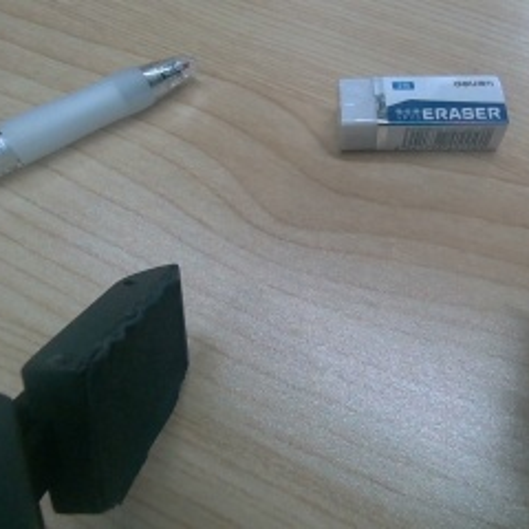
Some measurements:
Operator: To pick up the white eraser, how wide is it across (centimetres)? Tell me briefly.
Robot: That'd be about 1.8 cm.
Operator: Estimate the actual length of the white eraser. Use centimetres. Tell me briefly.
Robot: 4.3 cm.
